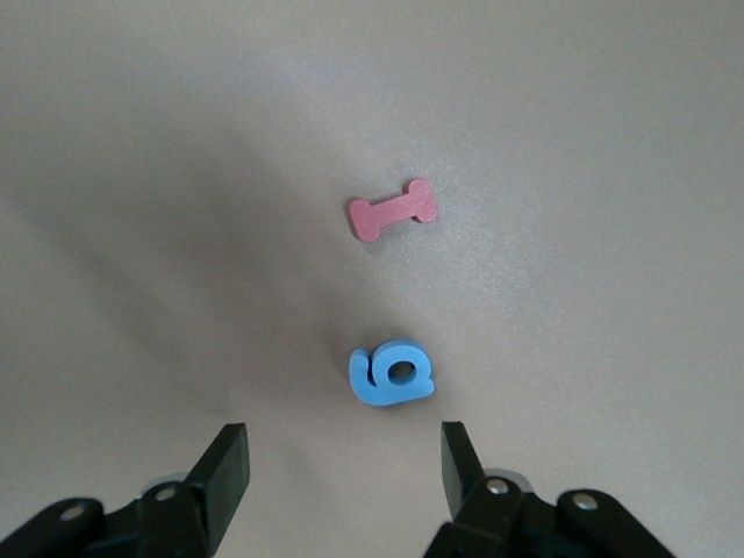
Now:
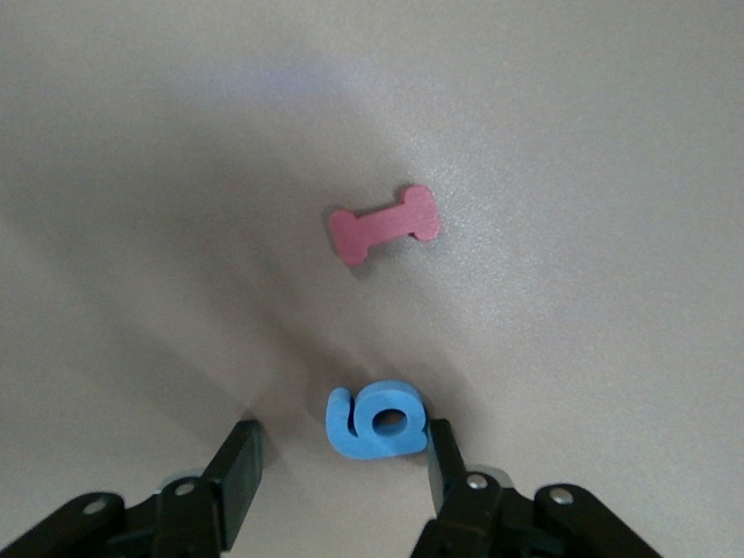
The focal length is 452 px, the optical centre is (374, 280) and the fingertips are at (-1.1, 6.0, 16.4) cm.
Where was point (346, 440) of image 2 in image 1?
[366, 390]
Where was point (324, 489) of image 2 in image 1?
[345, 431]
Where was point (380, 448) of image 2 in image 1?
[396, 394]
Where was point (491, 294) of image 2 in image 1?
[479, 267]
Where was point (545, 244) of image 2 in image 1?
[522, 226]
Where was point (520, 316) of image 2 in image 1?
[504, 285]
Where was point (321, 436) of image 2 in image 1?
[344, 387]
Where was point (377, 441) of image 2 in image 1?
[392, 389]
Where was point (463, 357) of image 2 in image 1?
[459, 319]
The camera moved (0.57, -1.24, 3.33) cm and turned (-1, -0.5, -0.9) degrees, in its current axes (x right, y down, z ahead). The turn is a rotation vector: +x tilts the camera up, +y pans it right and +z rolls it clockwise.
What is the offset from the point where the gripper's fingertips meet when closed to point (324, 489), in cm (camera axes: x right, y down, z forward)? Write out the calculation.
Same point in image 1: (345, 431)
Lens distortion: small
Without the rotation = (345, 431) rotated by (1, 0.5, 0.9) degrees = (347, 422)
Parallax in y = 422 - 489 = -67 px
Pixels from centre = 422 - 280 = 142 px
Depth = (focal length * move down - pixels from centre * move ahead) / parallax = (452 * (-1.24) - 142 * 3.33) / (-67) = (-560.48 - 472.86) / (-67) = -1033.34 / (-67) = 15.4 cm
Right of the camera = (x - centre x) * depth / focal length = (324 - 374) * 15.4 / 452 = -1.7 cm
Down from the camera = (y - centre y) * depth / focal length = (489 - 280) * 15.4 / 452 = 7.1 cm
Offset = (right, down, depth) - fingertips = (-1.7, 7.1, 15.4) - (-1.1, 6.0, 16.4) = (-0.6, 1.1, -1.0) cm
Between the fingers? maybe
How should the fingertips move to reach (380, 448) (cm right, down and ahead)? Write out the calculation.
Same point in image 1: (396, 394)
Lens distortion: small
Without the rotation = (396, 394) rotated by (1, 0.5, 0.9) degrees = (398, 386)
Parallax in y = 386 - 448 = -62 px
Pixels from centre = 386 - 280 = 106 px
Depth = (focal length * move down - pixels from centre * move ahead) / parallax = (452 * (-1.24) - 106 * 3.33) / (-62) = (-560.48 - 352.98) / (-62) = -913.46 / (-62) = 14.7 cm
Right of the camera = (x - centre x) * depth / focal length = (380 - 374) * 14.7 / 452 = 0.2 cm
Down from the camera = (y - centre y) * depth / focal length = (448 - 280) * 14.7 / 452 = 5.5 cm
Offset = (right, down, depth) - fingertips = (0.2, 5.5, 14.7) - (-1.1, 6.0, 16.4) = (1.3, -0.5, -1.7) cm
Between the fingers? yes
